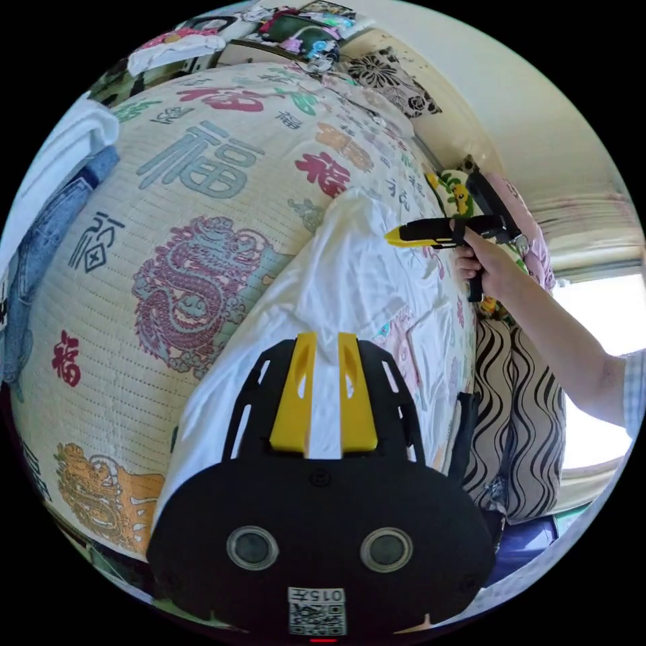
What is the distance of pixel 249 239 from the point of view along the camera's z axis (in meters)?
0.171

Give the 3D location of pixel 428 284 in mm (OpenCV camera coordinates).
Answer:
(238, -104, 390)

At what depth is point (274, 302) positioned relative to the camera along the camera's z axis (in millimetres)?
181

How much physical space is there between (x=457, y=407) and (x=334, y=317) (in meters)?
0.552

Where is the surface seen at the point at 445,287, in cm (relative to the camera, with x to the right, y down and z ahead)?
(36.0, -12.6, 48.7)

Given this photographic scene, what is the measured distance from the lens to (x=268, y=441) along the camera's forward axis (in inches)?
2.42

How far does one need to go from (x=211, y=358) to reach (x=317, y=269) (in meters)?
0.150

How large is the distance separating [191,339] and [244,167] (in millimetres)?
215

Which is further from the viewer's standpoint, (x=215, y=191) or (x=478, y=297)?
(x=478, y=297)

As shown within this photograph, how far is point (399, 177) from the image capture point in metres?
0.427

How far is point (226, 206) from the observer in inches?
6.23

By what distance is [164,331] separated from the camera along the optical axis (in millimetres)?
122

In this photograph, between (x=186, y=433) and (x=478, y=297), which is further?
(x=478, y=297)

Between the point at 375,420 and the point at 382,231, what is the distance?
330 mm

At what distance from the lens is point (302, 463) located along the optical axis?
50 millimetres

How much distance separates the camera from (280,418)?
6.9 centimetres

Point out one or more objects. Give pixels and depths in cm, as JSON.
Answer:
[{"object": "cream quilted bedspread", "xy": [202, 202], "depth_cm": 14.3}]
